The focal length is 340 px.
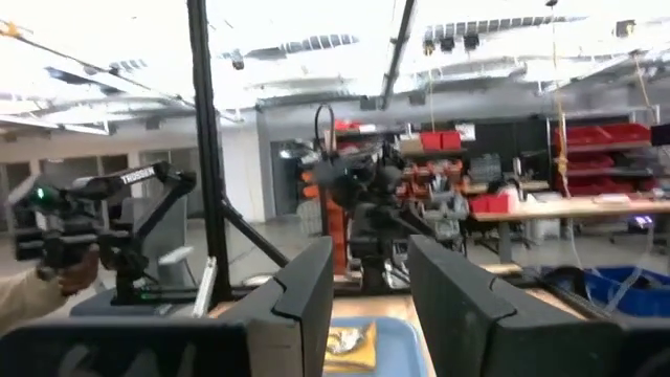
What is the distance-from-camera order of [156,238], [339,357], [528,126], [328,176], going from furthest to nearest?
[528,126] > [156,238] > [328,176] > [339,357]

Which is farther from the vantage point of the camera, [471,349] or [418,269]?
[418,269]

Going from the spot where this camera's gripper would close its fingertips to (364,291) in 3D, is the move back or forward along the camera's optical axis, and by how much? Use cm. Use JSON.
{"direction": "forward", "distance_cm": 65.3}

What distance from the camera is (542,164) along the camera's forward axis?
11.693 feet

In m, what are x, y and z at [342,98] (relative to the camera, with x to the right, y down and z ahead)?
(0.091, -1.244, 4.711)

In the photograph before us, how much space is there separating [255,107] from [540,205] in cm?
391.8

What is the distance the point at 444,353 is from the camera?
78 millimetres

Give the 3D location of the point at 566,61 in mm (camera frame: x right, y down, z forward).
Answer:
(2868, -1583, 4181)

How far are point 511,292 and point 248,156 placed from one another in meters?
5.083

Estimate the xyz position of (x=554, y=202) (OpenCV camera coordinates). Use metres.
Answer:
(1.576, 0.102, 2.435)

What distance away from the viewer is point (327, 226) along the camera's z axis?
265.6cm

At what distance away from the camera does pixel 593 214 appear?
211.9cm

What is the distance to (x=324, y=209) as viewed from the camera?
2678 millimetres

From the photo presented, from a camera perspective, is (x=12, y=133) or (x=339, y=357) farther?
(x=12, y=133)

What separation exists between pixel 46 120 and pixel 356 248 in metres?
5.697

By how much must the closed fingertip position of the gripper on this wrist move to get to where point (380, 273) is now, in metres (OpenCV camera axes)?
(0.089, 0.174, 0.656)

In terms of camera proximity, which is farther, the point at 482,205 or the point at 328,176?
the point at 482,205

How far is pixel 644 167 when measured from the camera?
3214 mm

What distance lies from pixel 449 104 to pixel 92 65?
4.353 m

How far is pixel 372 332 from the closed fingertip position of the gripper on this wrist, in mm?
511

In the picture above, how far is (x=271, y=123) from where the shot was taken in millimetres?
4993

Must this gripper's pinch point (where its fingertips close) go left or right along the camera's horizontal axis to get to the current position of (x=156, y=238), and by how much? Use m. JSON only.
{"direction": "left", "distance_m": 1.087}

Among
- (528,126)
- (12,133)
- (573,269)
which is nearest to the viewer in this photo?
(573,269)

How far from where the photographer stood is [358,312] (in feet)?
2.258

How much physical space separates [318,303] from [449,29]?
409.9cm

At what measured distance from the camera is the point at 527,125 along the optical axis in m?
3.713

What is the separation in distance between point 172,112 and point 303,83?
77.33 inches
